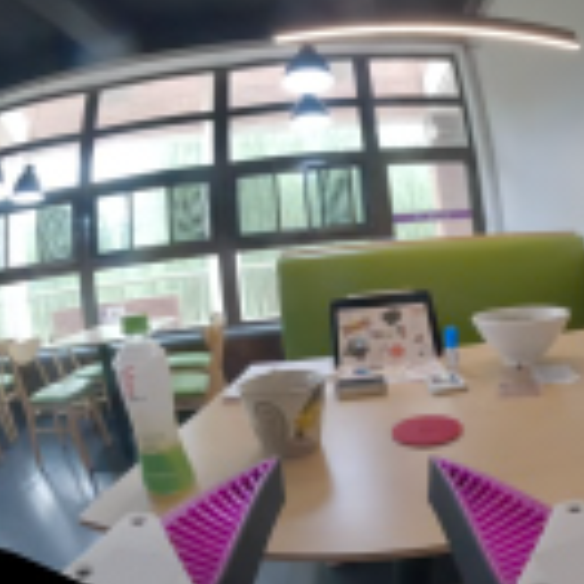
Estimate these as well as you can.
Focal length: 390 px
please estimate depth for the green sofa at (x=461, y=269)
1.38m.
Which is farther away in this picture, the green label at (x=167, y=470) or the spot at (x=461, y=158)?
The spot at (x=461, y=158).
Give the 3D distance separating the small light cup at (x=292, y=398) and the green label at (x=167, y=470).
0.16m.
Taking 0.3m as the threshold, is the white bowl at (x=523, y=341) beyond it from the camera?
Yes.
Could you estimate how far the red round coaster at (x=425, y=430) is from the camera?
0.45m.
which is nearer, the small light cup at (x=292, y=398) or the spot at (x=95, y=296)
The small light cup at (x=292, y=398).
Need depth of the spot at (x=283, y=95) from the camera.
3.34m.
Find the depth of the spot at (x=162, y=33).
2.74m.
